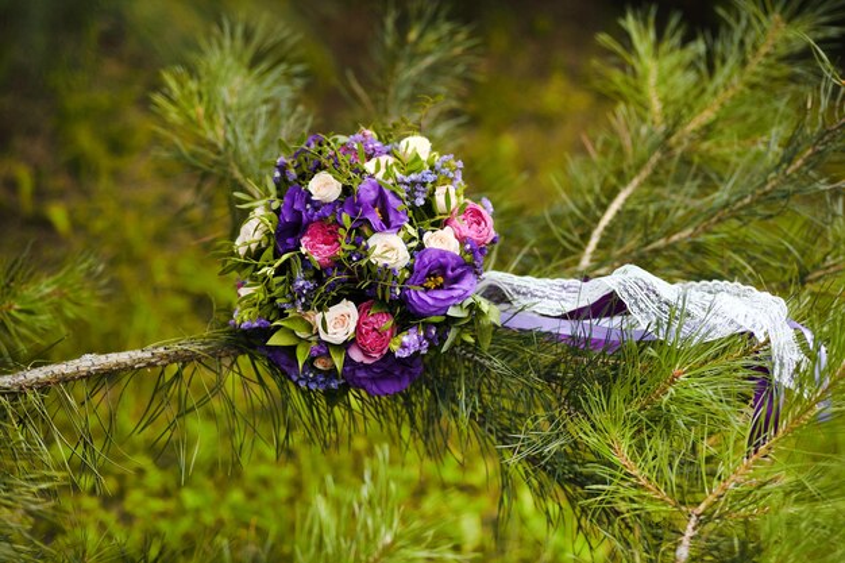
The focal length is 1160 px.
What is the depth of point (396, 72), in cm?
154.8
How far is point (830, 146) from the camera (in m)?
1.23
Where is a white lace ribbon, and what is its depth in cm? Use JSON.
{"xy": [667, 308], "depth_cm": 102.6}
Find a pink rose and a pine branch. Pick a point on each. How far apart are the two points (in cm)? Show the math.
Pink rose: at (371, 334), depth ~ 100.5 cm
Pine branch: at (678, 138), depth ~ 138.6 cm
Difference in the image plane ~ 41.1 cm
Depth difference = 138.6 - 100.5 = 38.1 cm
Straight-line distance = sqrt(difference in the image plane**2 + depth difference**2) = sqrt(41.1**2 + 38.1**2) = 56.0 cm
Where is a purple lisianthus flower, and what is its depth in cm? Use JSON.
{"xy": [382, 373], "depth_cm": 103.4}
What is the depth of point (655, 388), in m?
0.96
